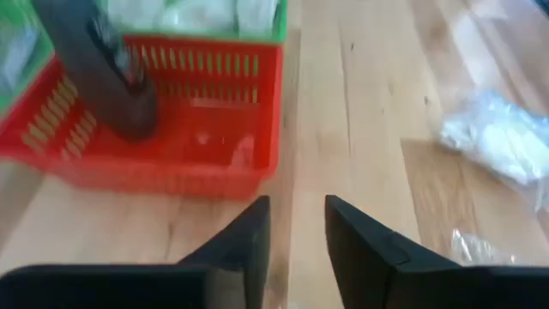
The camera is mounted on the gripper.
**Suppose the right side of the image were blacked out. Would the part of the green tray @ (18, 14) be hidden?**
no

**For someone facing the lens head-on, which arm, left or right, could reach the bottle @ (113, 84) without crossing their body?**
right

